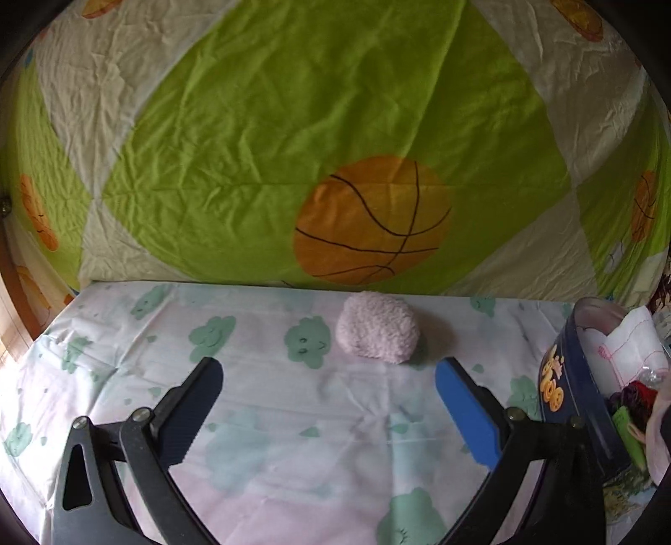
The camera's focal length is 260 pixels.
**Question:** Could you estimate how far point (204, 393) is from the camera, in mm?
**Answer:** Its depth is about 88mm.

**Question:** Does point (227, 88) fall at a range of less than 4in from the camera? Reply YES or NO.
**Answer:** NO

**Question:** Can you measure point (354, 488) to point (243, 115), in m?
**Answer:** It comes to 0.276m.

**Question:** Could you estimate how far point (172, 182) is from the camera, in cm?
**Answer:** It's about 19.4cm away.

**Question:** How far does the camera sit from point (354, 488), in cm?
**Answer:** Maybe 12.0cm.

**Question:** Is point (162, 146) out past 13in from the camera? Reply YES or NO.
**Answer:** NO

